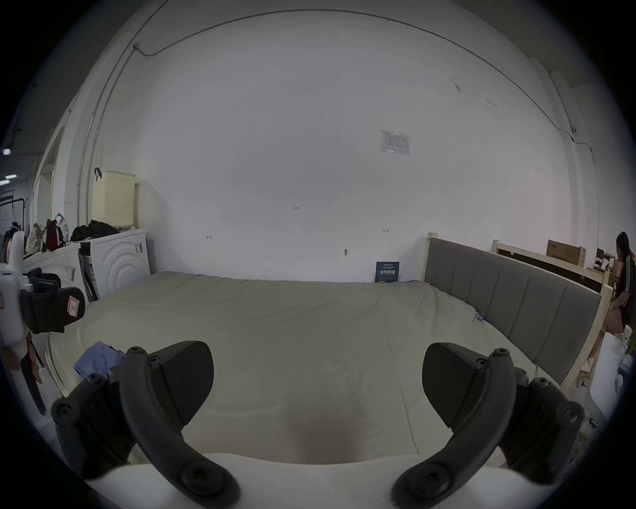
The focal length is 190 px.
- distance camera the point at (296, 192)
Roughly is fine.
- 47 inches.
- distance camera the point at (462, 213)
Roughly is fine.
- 47 inches.
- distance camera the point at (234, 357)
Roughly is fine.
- 19 inches.
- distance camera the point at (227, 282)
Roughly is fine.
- 43 inches.
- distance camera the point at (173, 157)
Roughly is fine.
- 44 inches.
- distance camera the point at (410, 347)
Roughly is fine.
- 21 inches.
